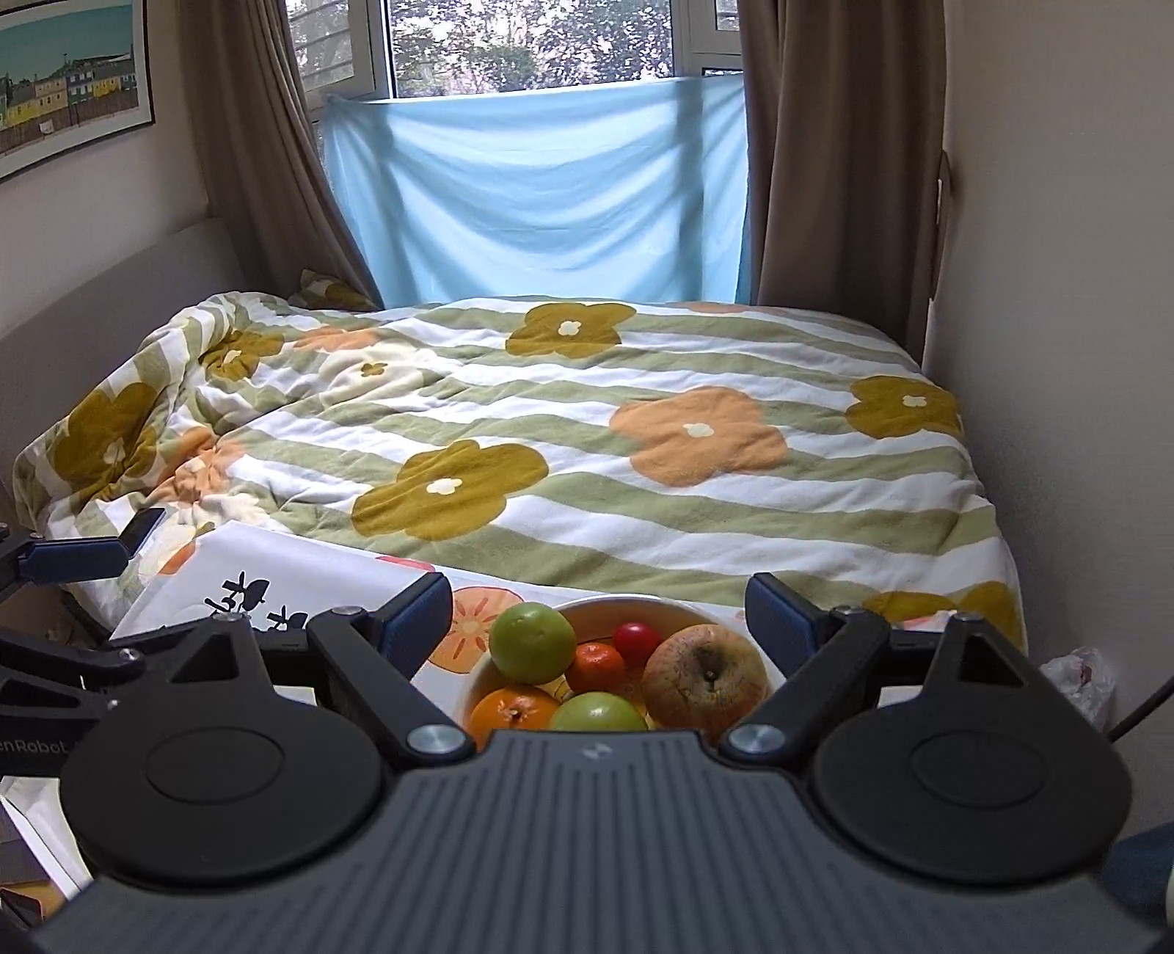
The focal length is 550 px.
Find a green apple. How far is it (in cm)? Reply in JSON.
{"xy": [532, 637], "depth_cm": 30.4}
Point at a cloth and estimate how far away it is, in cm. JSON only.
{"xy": [613, 190], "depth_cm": 141.0}
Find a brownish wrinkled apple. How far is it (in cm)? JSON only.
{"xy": [703, 680], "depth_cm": 27.7}
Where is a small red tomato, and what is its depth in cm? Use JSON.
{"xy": [633, 641], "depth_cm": 33.8}
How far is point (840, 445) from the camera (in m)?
0.819
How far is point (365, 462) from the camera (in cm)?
88.4
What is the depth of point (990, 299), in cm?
87.6
